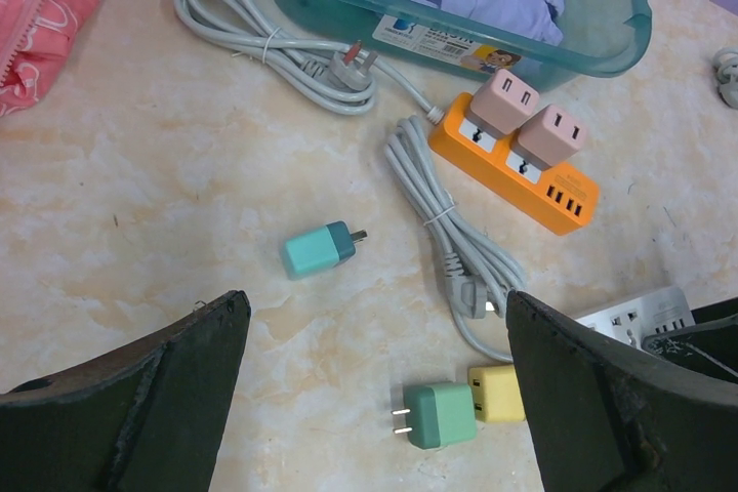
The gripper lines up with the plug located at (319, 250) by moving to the left.
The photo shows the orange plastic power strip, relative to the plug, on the right.
